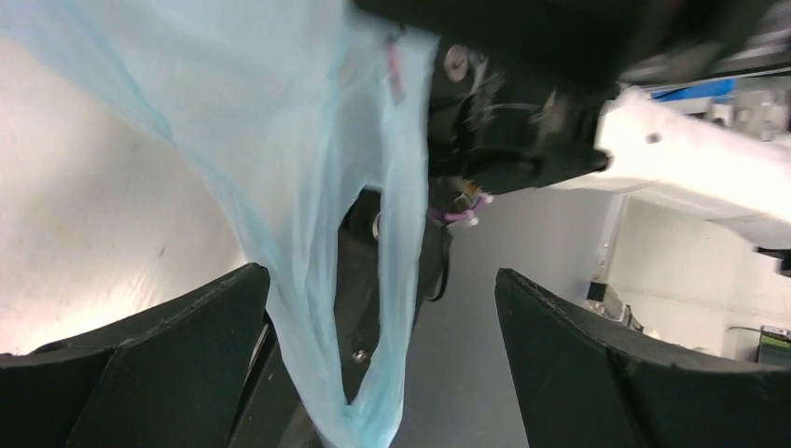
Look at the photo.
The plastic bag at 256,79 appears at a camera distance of 23 cm.
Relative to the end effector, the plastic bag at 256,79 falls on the left.
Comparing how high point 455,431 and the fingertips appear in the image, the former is lower.
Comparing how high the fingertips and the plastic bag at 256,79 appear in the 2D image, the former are lower.
